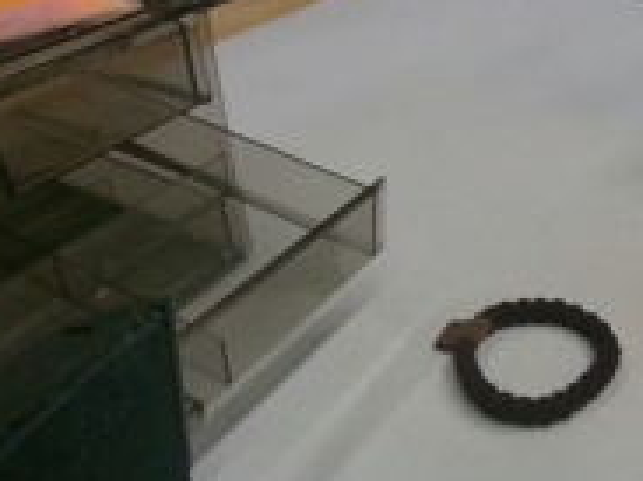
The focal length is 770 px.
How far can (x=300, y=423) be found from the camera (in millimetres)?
254

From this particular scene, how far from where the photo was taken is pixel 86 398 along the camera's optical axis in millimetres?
74

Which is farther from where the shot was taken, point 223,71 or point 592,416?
point 223,71

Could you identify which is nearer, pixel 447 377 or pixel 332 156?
pixel 447 377

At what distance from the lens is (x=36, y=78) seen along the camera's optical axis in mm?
237

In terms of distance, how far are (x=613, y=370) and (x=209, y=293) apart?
0.503 feet

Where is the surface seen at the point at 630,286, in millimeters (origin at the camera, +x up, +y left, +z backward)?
(-18, -125, -292)

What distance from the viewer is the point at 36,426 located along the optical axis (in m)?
0.07

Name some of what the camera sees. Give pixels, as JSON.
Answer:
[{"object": "bracelet", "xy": [535, 356]}]

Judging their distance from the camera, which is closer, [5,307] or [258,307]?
[258,307]

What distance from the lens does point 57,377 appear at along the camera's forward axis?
74 millimetres

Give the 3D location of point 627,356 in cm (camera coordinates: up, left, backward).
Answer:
(-4.2, -11.0, -26.0)

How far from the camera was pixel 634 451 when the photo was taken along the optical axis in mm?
226

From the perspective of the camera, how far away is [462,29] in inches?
20.88

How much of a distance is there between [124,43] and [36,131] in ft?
0.12

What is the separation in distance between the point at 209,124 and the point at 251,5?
1.291 feet

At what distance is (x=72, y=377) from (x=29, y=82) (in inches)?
7.11

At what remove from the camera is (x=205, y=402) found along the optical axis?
0.22 m
